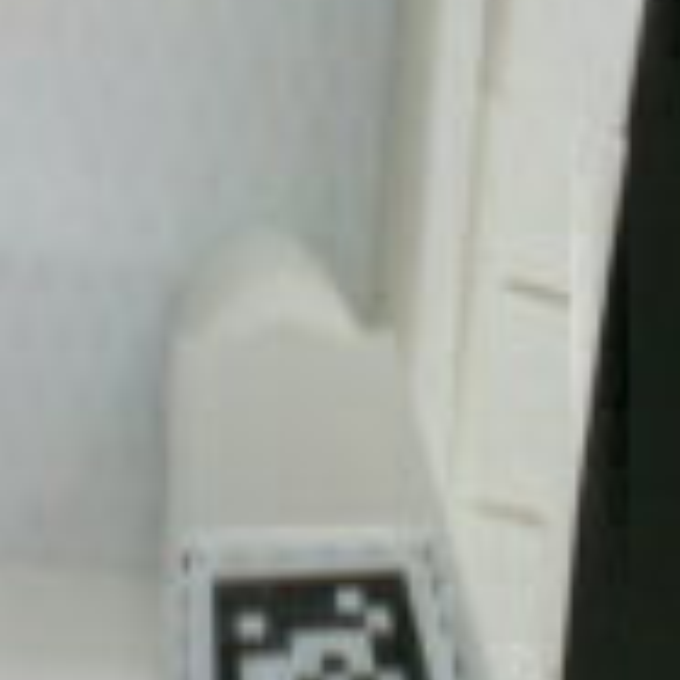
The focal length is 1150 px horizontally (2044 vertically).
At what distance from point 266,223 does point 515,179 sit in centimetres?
4.3

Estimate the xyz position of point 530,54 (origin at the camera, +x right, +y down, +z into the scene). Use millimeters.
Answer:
(28, -24, 171)

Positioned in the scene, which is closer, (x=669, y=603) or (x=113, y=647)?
(x=113, y=647)

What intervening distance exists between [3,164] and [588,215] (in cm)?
9.2

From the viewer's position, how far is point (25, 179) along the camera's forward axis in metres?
0.185

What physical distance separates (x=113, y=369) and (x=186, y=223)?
0.061ft

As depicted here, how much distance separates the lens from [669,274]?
0.211 m

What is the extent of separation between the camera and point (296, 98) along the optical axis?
0.628ft

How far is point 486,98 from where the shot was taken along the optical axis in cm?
17.1

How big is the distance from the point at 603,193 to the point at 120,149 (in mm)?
77

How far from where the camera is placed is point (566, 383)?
17.9 centimetres

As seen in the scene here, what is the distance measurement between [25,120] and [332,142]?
5.0cm

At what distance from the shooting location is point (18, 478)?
19.1 centimetres

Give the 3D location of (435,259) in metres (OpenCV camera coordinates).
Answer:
(0.014, -0.007, 0.172)

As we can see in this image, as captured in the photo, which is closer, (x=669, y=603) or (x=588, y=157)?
(x=588, y=157)

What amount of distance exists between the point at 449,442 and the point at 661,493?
0.059 metres

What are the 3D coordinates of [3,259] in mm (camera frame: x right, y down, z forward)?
(-55, -7, 186)

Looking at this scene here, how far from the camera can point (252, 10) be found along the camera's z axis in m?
0.188

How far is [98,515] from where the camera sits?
0.195m

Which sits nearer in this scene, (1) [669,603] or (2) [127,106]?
(2) [127,106]

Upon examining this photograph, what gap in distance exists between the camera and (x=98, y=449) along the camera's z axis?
19.3cm
